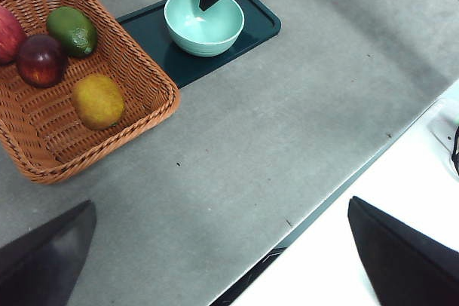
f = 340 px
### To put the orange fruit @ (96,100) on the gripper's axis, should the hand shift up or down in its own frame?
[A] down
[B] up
A

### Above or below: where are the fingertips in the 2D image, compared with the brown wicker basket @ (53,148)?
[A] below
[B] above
A

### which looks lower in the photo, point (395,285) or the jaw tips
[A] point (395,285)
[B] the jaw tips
A

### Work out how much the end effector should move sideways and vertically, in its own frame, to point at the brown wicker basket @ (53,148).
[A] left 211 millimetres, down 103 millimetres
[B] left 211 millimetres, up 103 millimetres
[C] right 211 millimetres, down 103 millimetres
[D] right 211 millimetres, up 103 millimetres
A

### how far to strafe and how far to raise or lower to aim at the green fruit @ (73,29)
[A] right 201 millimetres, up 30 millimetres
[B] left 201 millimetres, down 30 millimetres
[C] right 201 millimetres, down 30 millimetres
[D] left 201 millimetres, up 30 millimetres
D

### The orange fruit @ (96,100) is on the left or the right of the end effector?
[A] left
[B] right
A

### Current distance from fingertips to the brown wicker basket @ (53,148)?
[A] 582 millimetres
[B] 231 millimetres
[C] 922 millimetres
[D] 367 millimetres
D

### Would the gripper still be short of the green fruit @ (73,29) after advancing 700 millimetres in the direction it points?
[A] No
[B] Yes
A

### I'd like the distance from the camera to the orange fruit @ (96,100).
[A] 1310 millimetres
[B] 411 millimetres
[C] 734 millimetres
B

